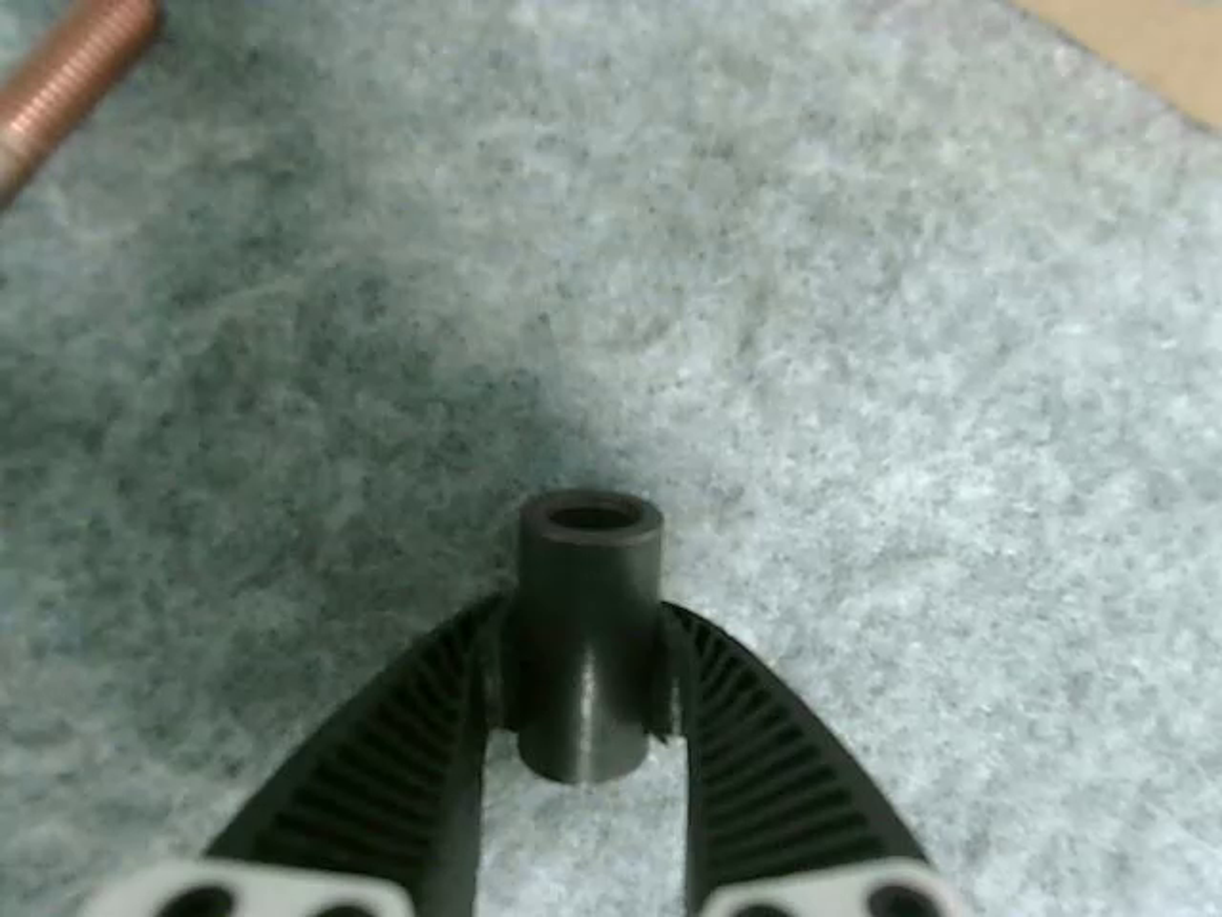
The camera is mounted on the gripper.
More than 0.9cm wide: is that true of the dark sleeve at <594, 562>?

yes

Please tell me how long the dark sleeve at <594, 562> is.

3.7cm

